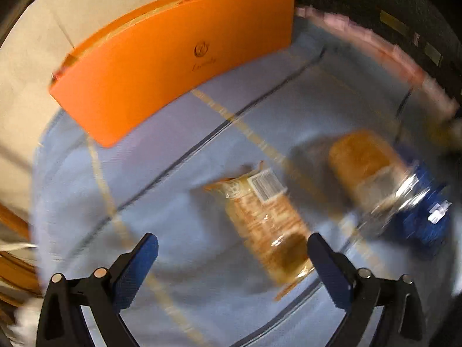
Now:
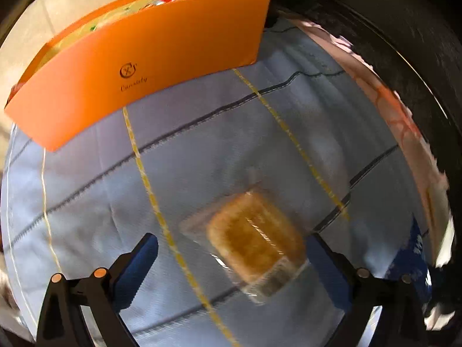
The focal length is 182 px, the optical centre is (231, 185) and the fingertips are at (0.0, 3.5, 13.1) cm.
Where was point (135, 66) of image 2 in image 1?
[208, 44]
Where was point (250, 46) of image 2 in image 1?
[286, 29]
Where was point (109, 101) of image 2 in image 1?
[181, 82]
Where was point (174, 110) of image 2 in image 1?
[248, 84]
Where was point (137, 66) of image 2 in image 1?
[209, 45]
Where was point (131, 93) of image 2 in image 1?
[201, 74]
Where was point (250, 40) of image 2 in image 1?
[286, 25]
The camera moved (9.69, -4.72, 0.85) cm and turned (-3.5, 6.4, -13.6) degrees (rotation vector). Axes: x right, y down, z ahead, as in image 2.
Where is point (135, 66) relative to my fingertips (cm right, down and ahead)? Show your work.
In image 1: (208, 44)
Lens distortion: too large to triangulate
Depth by eye ≈ 14.7 cm
Right of the camera ≈ -10.6 cm
Down from the camera ≈ -13.1 cm
From the fingertips = (right, down, depth) − fingertips = (-10.6, -13.1, 14.7) − (0.0, 3.5, 13.1) = (-10.6, -16.6, 1.6) cm
Is that point where the fingertips would close? no
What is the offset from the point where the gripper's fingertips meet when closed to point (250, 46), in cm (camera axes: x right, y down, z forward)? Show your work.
In image 1: (286, 29)
Lens distortion: too large to triangulate
Depth by eye ≈ 19.1 cm
Right of the camera ≈ 2.5 cm
Down from the camera ≈ -18.6 cm
From the fingertips = (right, down, depth) − fingertips = (2.5, -18.6, 19.1) − (0.0, 3.5, 13.1) = (2.5, -22.1, 6.0) cm
Is that point where the fingertips would close? no
